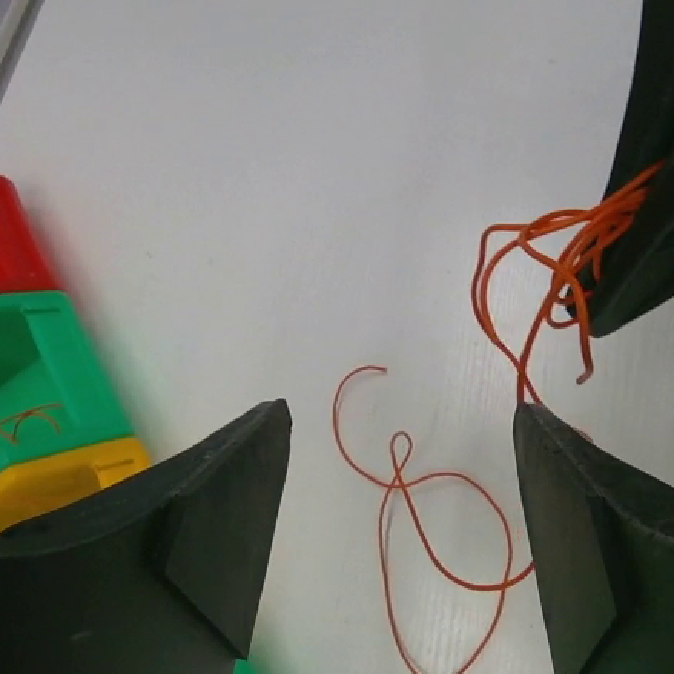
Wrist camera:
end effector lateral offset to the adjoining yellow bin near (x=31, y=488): left 20.2 cm
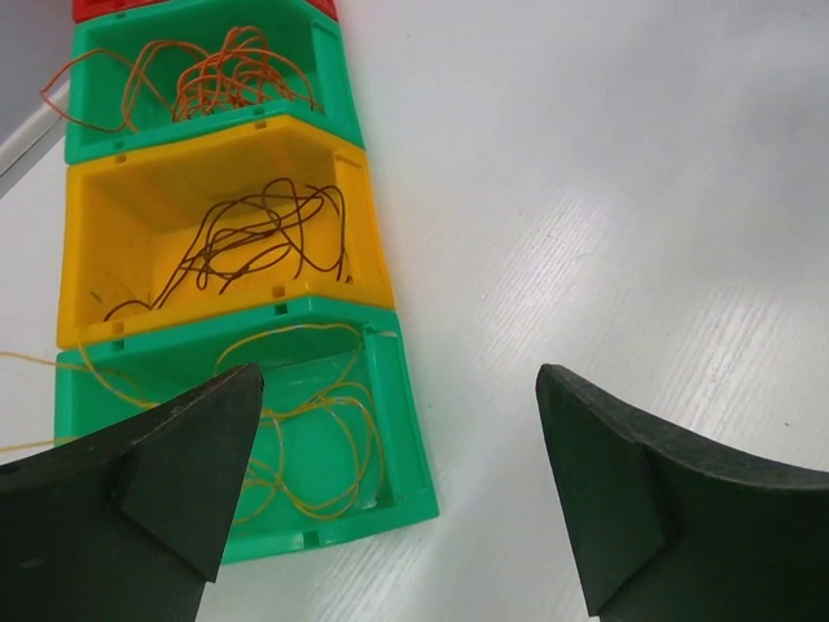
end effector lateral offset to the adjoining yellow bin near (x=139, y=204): left 17.8 cm
